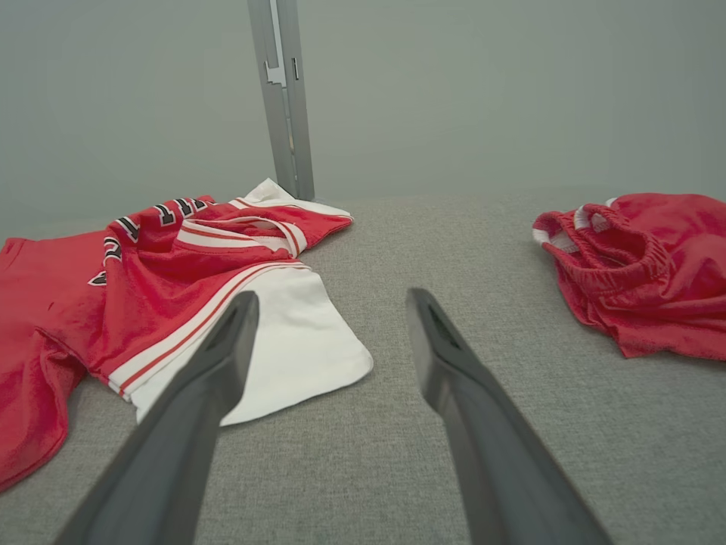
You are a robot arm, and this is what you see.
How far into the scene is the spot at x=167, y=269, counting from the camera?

27 cm

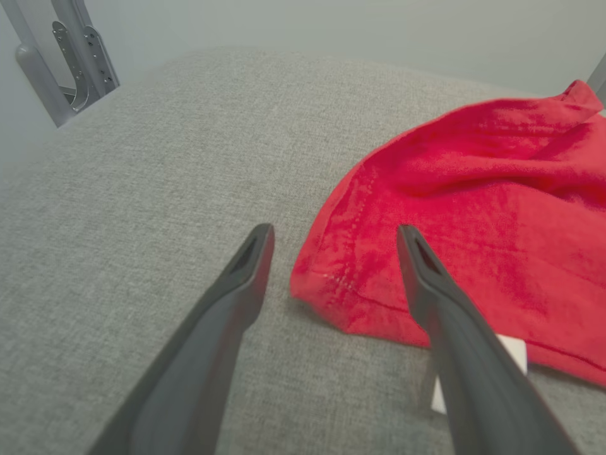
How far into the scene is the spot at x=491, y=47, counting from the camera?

48 cm

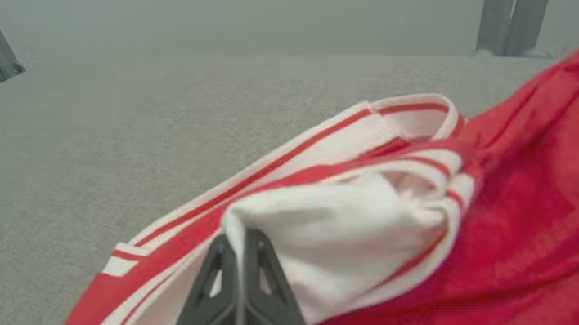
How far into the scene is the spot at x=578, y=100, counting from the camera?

15 cm

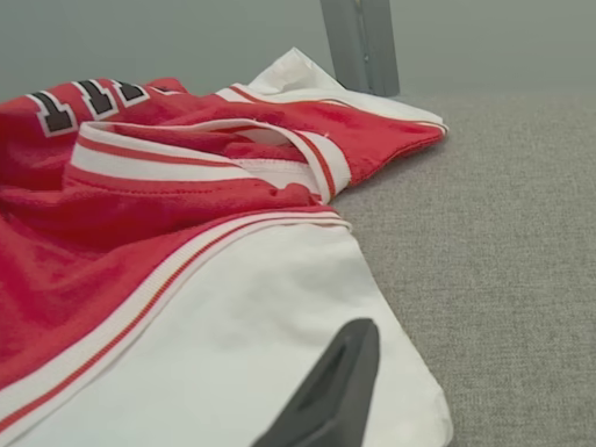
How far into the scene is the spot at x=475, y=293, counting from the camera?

21 cm

